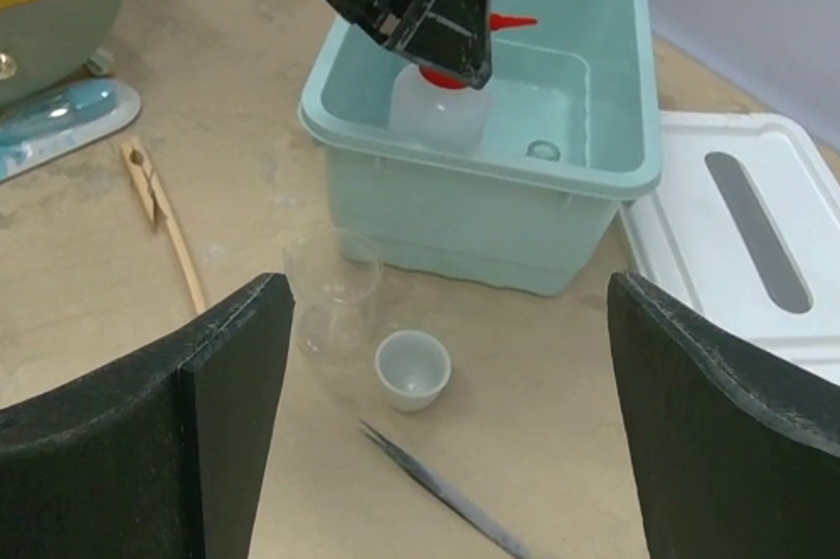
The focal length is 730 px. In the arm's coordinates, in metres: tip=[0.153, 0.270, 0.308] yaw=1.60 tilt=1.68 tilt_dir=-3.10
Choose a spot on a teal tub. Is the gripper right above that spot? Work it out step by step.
Teal tub: at (494, 216)
Going straight down, the gripper lands: below the picture
Error right in the picture ~ 0.053 m
Error up in the picture ~ 0.228 m
Picture right, in the arm's axes = (cos(yaw), sin(yaw)) = (cos(1.60), sin(1.60)) = (-0.029, 1.000)
Picture up, in the arm's axes = (-sin(yaw), cos(yaw)) = (-1.000, -0.029)
Move = error right * picture right + error up * picture up = 0.053 * (-0.029, 1.000) + 0.228 * (-1.000, -0.029) = (-0.230, 0.046) m
Target = tip + move = (0.153, 0.270) + (-0.230, 0.046) = (-0.077, 0.316) m
Length of the move = sqrt((-0.230)**2 + 0.046**2) = 0.235 m
Lined up (within 0.02 m)? 0.235 >= 0.02, so no
